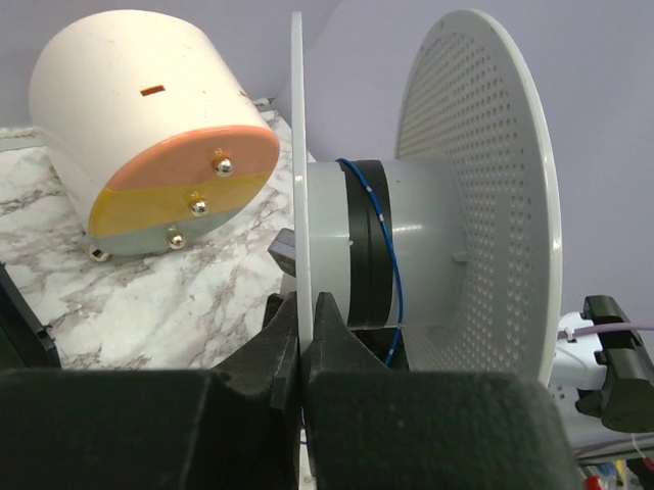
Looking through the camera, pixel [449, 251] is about 16.5 cm away.
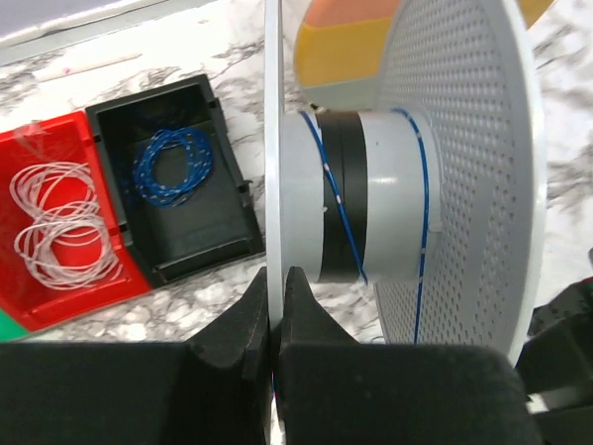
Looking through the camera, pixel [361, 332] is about 42.0 cm away.
